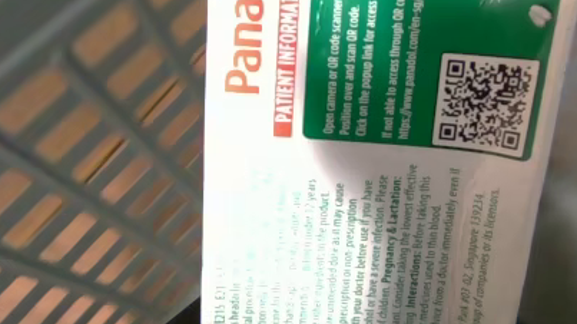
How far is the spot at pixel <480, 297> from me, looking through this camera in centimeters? 6.5
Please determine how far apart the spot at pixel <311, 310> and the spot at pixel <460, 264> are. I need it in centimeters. 2.3
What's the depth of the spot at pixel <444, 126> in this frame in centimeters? 6.2
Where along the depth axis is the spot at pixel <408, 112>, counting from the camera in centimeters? 6.2
